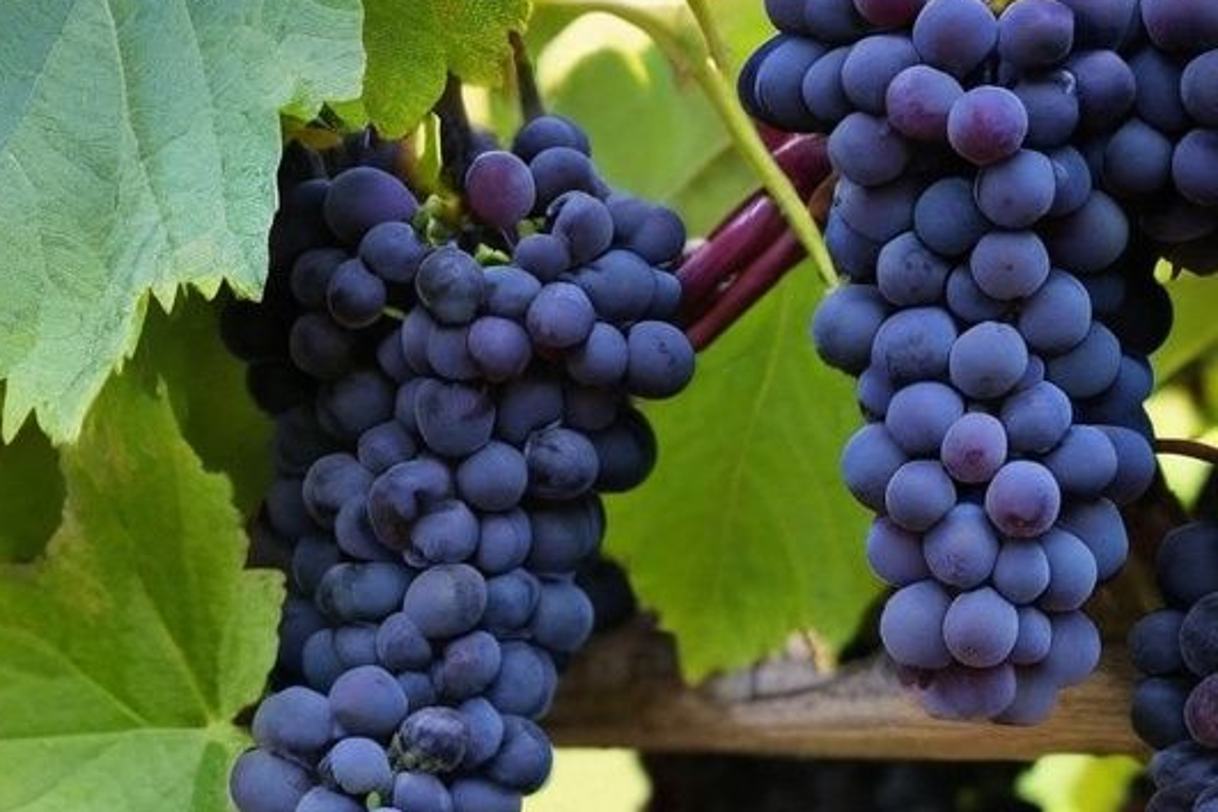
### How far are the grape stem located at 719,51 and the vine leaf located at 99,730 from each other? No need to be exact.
About 19cm.

